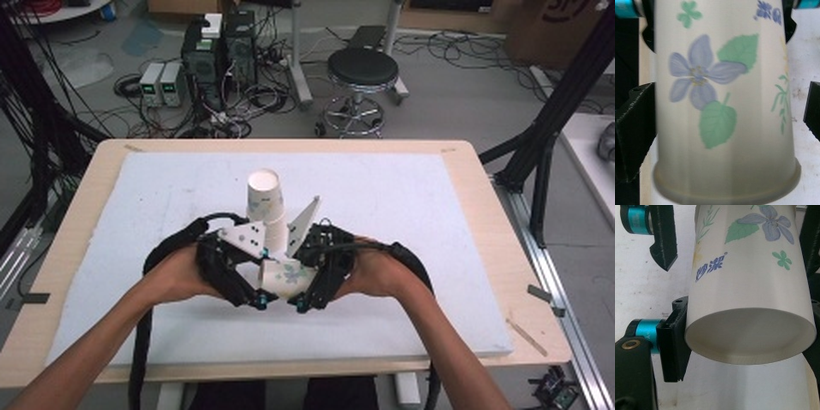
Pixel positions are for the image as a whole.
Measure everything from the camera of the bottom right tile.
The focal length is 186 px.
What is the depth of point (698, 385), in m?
0.20
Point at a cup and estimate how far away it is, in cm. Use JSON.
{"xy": [747, 290], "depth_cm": 6.2}
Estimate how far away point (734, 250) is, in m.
0.07
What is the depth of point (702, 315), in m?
0.07
